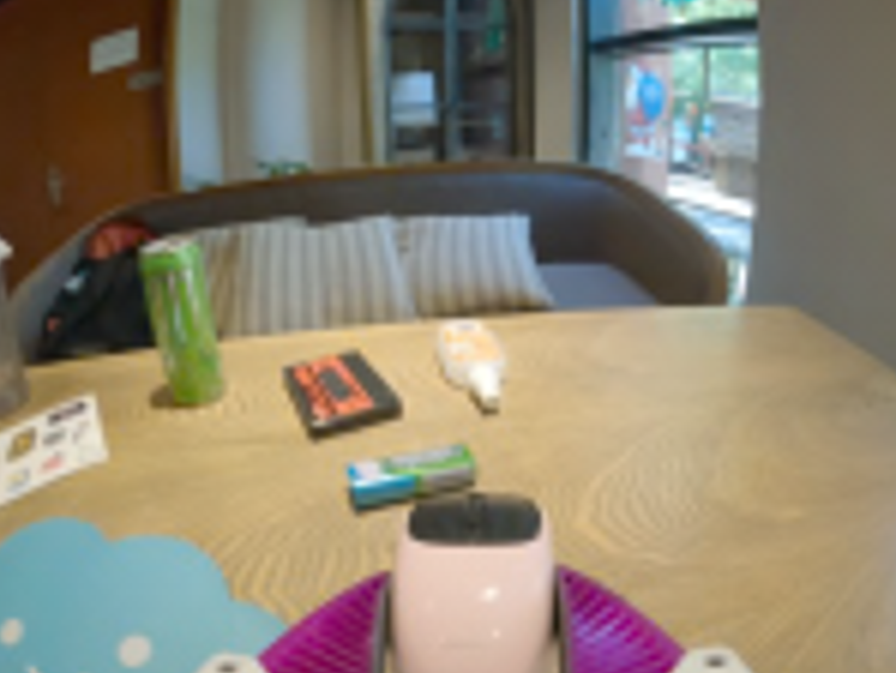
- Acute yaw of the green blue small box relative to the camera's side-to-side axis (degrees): 18
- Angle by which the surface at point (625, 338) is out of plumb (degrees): 90
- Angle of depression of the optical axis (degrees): 23
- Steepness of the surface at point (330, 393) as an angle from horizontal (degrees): 0
